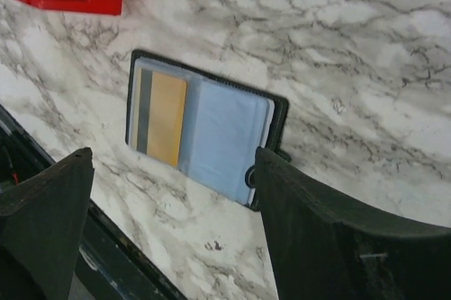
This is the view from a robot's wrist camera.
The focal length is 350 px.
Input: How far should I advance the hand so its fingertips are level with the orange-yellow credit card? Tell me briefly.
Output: 137 millimeters from the fingertips.
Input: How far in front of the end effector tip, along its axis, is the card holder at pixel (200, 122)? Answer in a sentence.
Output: It's 107 millimeters.
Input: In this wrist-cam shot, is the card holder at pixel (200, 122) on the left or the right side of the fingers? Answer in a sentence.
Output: For the card holder at pixel (200, 122), it's right.
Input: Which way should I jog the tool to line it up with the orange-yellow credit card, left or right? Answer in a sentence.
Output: For the orange-yellow credit card, it's left.
